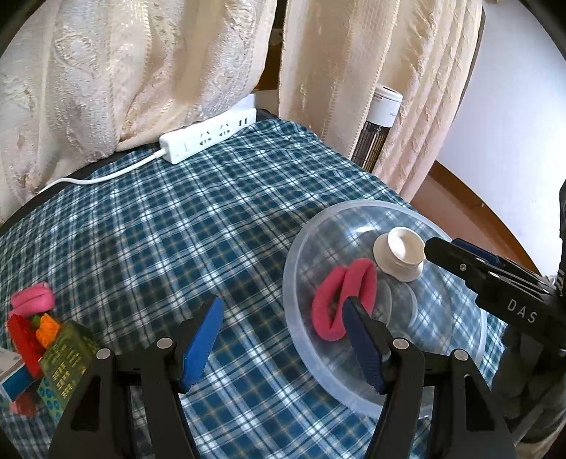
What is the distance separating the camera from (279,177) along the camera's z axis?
30.1cm

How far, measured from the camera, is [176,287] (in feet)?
0.590

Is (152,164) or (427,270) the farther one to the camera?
(152,164)

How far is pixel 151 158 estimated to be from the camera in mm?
274

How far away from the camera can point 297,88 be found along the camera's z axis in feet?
1.472

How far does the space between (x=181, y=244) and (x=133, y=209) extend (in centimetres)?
9.5

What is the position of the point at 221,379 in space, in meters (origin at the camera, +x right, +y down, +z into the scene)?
(-0.046, 0.112, 0.136)

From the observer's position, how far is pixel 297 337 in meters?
0.138

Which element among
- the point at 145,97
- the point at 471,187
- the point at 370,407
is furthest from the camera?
the point at 471,187

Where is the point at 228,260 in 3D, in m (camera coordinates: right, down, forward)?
(-0.051, 0.029, 0.205)

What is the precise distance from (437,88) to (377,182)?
90.0 centimetres

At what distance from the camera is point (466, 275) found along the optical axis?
111mm

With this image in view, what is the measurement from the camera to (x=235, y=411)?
0.395ft

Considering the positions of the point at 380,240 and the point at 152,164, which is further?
the point at 152,164

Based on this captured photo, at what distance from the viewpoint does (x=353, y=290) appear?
17.8 centimetres

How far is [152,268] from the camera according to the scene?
188 millimetres

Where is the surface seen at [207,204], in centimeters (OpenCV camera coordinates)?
(-8.8, -3.0, 25.0)

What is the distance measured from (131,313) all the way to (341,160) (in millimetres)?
360

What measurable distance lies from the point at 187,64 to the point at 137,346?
1.284 ft

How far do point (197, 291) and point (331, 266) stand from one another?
130 mm

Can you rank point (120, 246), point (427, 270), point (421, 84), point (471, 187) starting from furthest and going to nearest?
point (471, 187)
point (421, 84)
point (427, 270)
point (120, 246)

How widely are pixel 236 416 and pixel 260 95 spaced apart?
557mm

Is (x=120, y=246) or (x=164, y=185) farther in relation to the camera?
(x=164, y=185)
